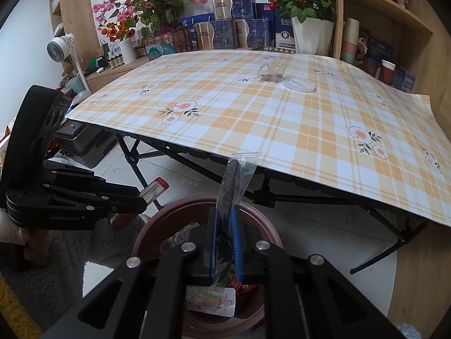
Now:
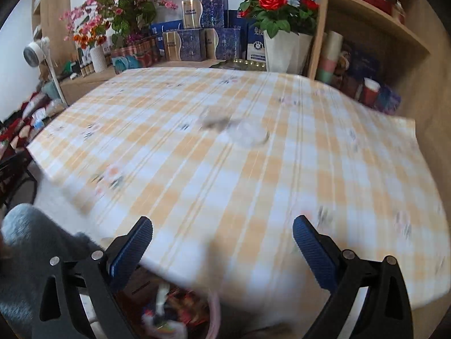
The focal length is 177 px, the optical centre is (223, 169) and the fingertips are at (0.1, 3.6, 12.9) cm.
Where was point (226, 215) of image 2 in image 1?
[303, 125]
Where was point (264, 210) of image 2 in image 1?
[329, 126]
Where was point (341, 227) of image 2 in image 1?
[388, 145]
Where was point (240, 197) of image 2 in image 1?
[309, 117]
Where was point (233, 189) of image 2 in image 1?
[301, 112]
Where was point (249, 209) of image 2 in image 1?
[318, 124]
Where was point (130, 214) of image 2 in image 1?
[213, 128]
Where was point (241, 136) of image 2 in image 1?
[295, 86]
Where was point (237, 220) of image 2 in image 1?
[312, 128]
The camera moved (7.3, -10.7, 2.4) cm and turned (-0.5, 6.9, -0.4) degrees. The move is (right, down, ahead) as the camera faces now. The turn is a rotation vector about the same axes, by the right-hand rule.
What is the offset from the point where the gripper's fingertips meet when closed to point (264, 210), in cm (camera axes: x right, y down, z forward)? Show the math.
Match in image 1: (329, 126)
Lens distortion: too large to triangulate
Depth ≈ 19.4 cm
Right of the camera ≈ 4.7 cm
Down from the camera ≈ 4.7 cm
Offset = (right, down, depth) - fingertips = (4.7, 4.7, 19.4) - (0.1, 3.6, 12.9) = (4.6, 1.1, 6.5) cm
Between the fingers? no
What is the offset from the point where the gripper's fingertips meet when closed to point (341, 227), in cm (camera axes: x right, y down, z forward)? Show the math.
Match in image 1: (388, 145)
Lens distortion: too large to triangulate
Depth ≈ 17.3 cm
Right of the camera ≈ 14.7 cm
Down from the camera ≈ 7.2 cm
Offset = (right, down, depth) - fingertips = (14.7, 7.2, 17.3) - (0.1, 3.6, 12.9) = (14.6, 3.6, 4.4) cm
Between the fingers? no
